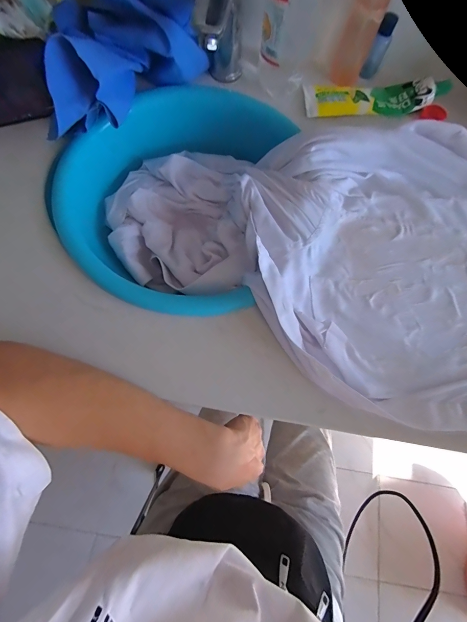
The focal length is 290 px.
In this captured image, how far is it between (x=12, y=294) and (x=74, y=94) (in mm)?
246

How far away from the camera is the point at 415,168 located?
37.9 cm

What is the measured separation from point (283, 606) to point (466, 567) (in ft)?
3.863

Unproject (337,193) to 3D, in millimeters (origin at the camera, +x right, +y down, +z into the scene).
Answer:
(133, -150, 367)

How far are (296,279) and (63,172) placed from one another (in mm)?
330

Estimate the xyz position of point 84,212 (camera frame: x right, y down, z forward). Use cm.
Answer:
(-19.7, -13.0, 38.1)

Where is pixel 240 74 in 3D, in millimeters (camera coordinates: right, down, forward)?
(11, -358, 436)

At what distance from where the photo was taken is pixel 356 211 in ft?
1.222

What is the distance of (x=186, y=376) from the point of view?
0.319m

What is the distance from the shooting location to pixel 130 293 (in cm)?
33.2

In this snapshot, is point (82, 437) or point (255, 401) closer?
point (82, 437)

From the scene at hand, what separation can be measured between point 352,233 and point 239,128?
0.233m

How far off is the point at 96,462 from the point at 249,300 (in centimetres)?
98.6

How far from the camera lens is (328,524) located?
1.641 feet

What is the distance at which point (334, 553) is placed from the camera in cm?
48.0

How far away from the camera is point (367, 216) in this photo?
0.373 m

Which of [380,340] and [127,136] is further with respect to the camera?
[127,136]

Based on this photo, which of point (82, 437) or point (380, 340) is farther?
point (380, 340)

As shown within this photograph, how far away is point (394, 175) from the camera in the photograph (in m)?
0.380

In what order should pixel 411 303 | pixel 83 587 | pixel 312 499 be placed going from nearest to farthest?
pixel 83 587 < pixel 411 303 < pixel 312 499

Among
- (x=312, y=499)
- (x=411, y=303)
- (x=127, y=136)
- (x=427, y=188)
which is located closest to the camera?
(x=411, y=303)

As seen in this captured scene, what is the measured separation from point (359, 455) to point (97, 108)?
1.230 meters

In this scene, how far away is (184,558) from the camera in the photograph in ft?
0.922
